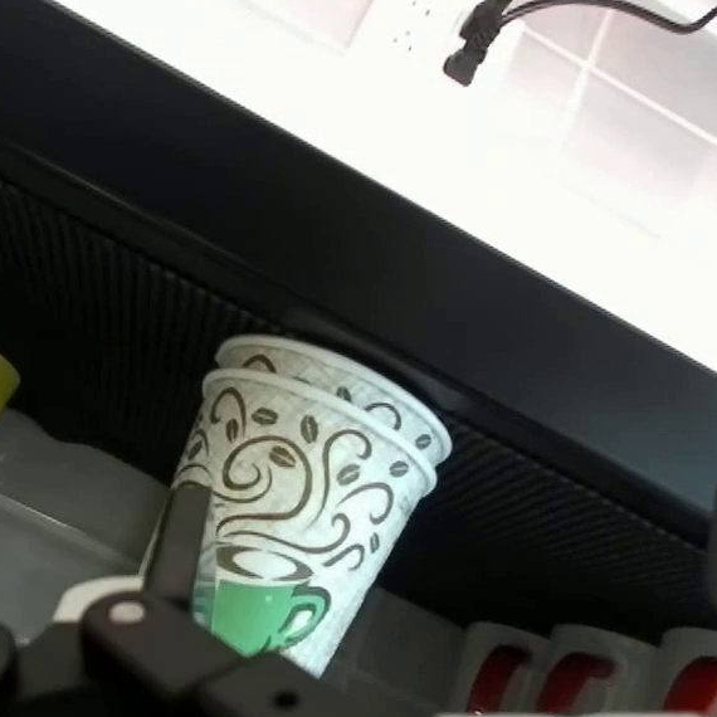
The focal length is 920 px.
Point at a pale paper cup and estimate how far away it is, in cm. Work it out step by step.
Position in the image: (316, 479)
Endpoints: (182, 459), (376, 575)
Span in the image = √((376 − 182)² + (575 − 459)²) = 226 px
Real span ≈ 7.4 cm
Depth = focal length × real span / span in the image = 920 × 7.4 / 226 = 30.1 cm
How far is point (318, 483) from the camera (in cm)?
28.0
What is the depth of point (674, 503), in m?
0.29
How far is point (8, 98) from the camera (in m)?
0.26
